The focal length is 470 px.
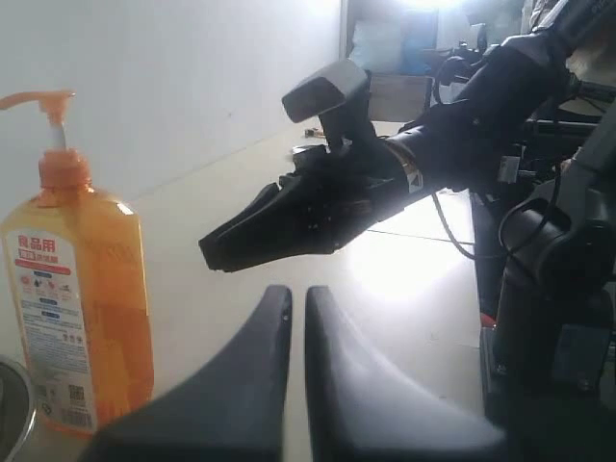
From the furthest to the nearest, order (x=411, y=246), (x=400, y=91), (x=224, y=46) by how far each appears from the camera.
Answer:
(x=400, y=91), (x=224, y=46), (x=411, y=246)

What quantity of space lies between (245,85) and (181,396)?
1391mm

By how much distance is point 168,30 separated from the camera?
1011mm

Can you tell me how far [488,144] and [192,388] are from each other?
399 mm

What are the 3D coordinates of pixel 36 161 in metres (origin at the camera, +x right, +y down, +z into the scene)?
(-0.417, -0.074, 0.739)

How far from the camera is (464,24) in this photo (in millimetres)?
2686

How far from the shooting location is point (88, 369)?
1.269ft

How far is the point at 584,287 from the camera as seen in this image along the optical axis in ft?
1.305

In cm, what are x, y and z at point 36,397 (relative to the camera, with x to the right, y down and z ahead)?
(-20.7, 14.5, 36.6)

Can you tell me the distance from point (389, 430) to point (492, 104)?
401mm

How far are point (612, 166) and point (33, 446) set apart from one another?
0.527 meters

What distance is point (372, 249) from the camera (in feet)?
2.512

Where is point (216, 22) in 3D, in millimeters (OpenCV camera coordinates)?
(-224, -465, 1189)

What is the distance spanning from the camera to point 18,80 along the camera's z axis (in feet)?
2.265

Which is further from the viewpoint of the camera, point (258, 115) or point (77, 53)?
point (258, 115)

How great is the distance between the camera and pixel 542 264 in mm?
403

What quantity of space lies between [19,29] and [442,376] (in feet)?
2.360

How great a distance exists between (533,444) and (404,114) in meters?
2.851

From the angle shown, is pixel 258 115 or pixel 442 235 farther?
pixel 258 115

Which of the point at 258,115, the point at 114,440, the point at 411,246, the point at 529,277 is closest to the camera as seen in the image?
the point at 114,440

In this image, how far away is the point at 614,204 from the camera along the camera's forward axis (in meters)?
0.388

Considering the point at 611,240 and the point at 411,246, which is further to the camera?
the point at 411,246

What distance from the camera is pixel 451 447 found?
5.2 cm
